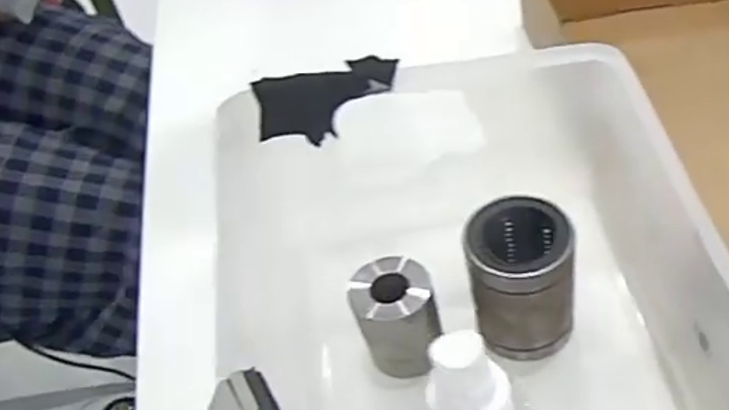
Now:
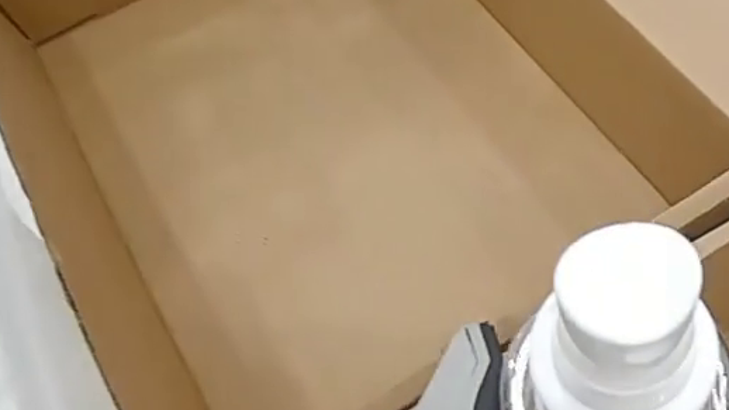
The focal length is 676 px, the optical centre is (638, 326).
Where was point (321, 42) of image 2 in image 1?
[717, 72]
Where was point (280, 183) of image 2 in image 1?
[689, 144]
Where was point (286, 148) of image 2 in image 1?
[693, 126]
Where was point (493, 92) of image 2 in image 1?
out of view
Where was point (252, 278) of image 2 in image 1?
hidden
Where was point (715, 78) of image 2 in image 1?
out of view
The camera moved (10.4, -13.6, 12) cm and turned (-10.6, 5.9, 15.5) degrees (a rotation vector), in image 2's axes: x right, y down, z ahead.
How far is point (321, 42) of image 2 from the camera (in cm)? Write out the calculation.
Match in image 1: (717, 72)
Lens distortion: small
With the camera's turn undone = (717, 72) rotated by (10.6, -5.9, -15.5) degrees = (557, -85)
Parallax in x = 557 − 321 = 236 px
Pixels from centre = 557 − 638 = -81 px
Depth = (focal length × move right − pixels from centre × move ahead) ÷ parallax = (676 × 10.4 − (-81) × 12) ÷ 236 = (7030.4 − (-972)) ÷ 236 = 8002.4 ÷ 236 = 33.9 cm
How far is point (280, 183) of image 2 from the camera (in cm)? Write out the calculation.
Match in image 1: (689, 144)
Lens distortion: small
With the camera's turn undone = (689, 144) rotated by (10.6, -5.9, -15.5) degrees = (549, 4)
Parallax in x = 549 − 280 = 269 px
Pixels from centre = 549 − 638 = -89 px
Depth = (focal length × move right − pixels from centre × move ahead) ÷ parallax = (676 × 10.4 − (-89) × 12) ÷ 269 = (7030.4 − (-1068)) ÷ 269 = 8098.4 ÷ 269 = 30.1 cm
